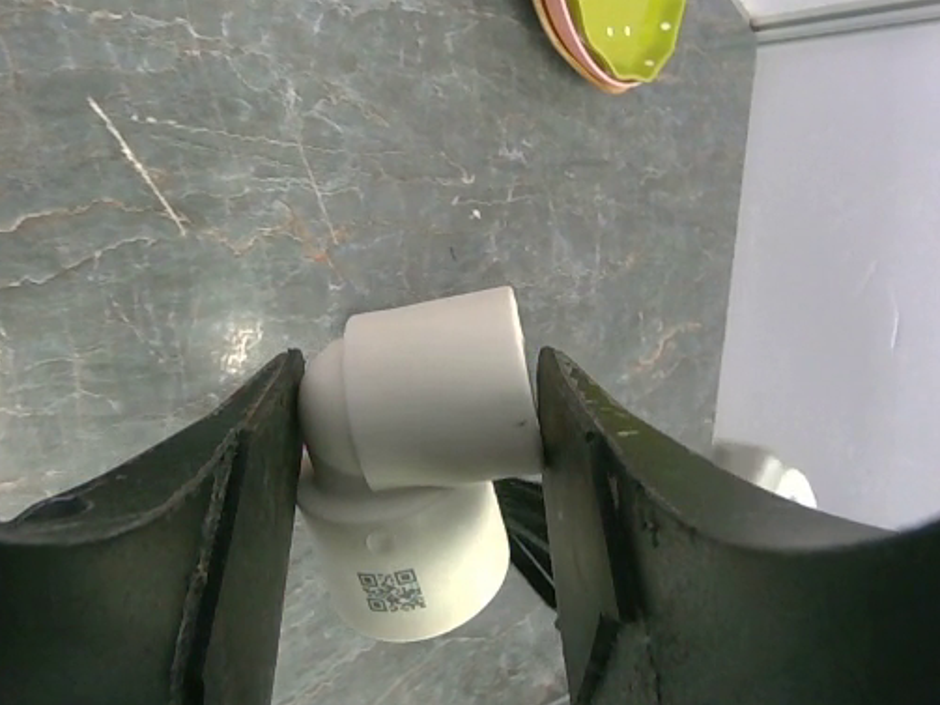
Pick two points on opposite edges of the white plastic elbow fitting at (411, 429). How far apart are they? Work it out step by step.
Actual size ≈ 5.9 cm
Endpoints: (391, 310), (447, 631)
Apparent size = √((447 - 391)² + (631 - 310)²) = 326 px
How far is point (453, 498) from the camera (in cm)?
12.9
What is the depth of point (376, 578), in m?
0.13
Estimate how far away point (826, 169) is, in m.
0.85
